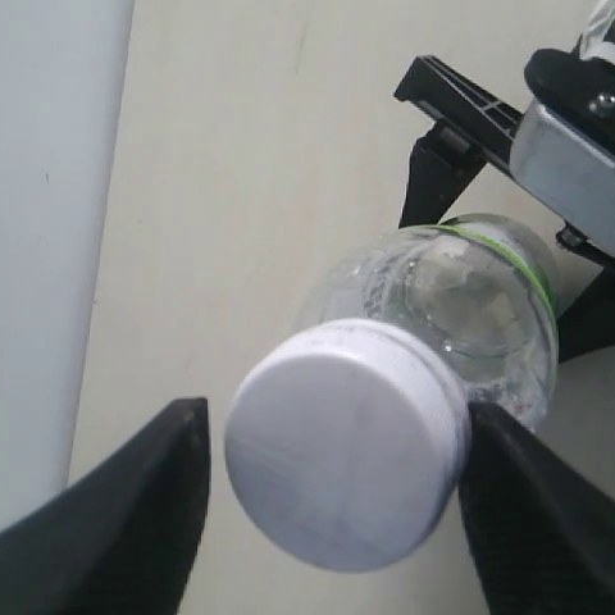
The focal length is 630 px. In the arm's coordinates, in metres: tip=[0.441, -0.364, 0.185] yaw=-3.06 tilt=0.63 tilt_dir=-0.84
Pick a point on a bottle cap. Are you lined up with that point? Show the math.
Bottle cap: pixel (350, 477)
Spot straight below the gripper: (343, 447)
Error right in the picture: about 0.008 m
Error up in the picture: about -0.002 m
Picture right, in the arm's axes = (cos(yaw), sin(yaw)) = (cos(-3.06), sin(-3.06)) = (-0.997, -0.082)
Picture up, in the arm's axes = (-sin(yaw), cos(yaw)) = (0.082, -0.997)
Move = error right * picture right + error up * picture up = 0.008 * (-0.997, -0.082) + (-0.002) * (0.082, -0.997) = (-0.008, 0.001) m
Target = tip + move = (0.441, -0.364) + (-0.008, 0.001) = (0.433, -0.363) m
Length of the move = sqrt((-0.008)^2 + 0.001^2) = 0.008 m
Lined up (within 0.02 m)? 0.008 < 0.02, so yes
